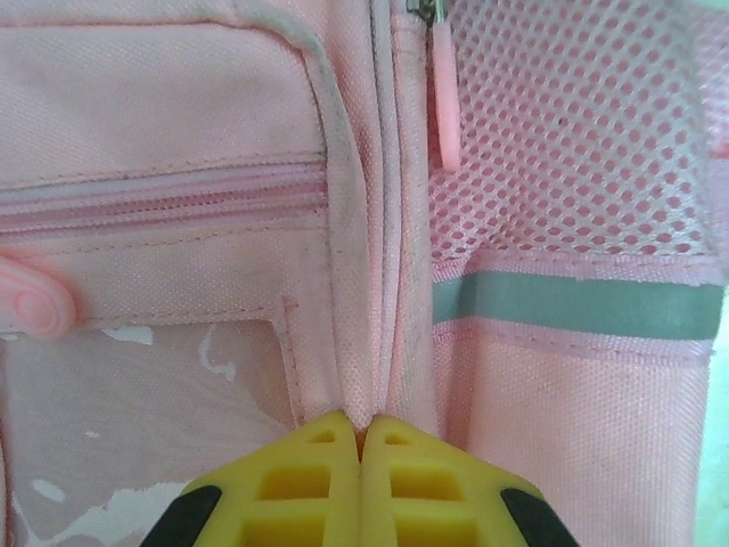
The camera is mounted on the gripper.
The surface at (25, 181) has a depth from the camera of 9.2 cm.
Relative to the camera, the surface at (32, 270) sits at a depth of 9.7 cm.
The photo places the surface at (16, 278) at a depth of 9.5 cm.
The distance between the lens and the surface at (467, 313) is 10.3 cm.
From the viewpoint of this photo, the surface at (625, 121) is 8.2 cm away.
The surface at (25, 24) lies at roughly 8.6 cm from the camera.
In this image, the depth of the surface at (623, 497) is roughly 8.8 cm.
